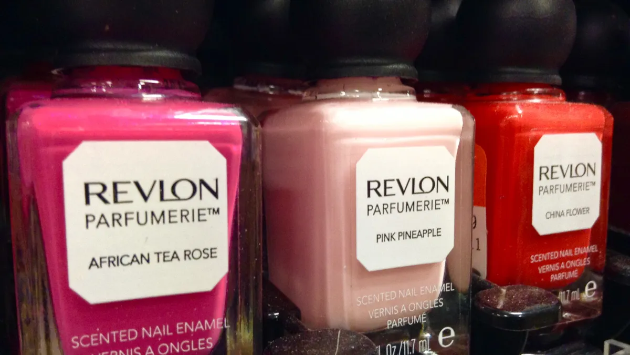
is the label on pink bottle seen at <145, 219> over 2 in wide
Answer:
No
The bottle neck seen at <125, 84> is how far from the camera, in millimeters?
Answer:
Roughly 108 mm
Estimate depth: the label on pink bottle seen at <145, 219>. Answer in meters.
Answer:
Roughly 0.101 m
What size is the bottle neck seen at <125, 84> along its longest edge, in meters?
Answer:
Roughly 0.020 m
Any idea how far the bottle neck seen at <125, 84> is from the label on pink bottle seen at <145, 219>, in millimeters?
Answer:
Roughly 20 mm
